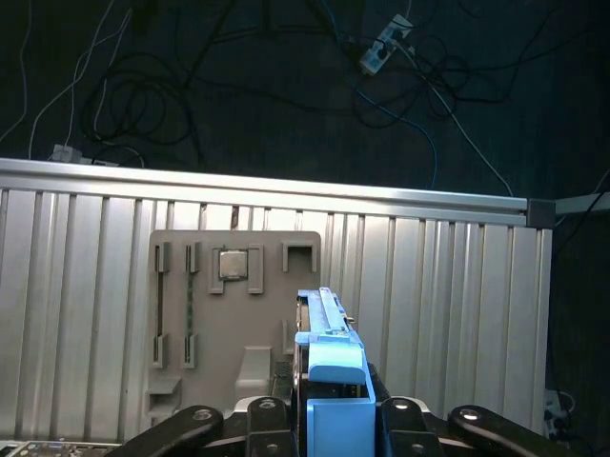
Using the camera axes x right, y down, z forward, what are the x, y, z coordinates of the processor chip in m? Answer: -0.083, 0.037, 0.453
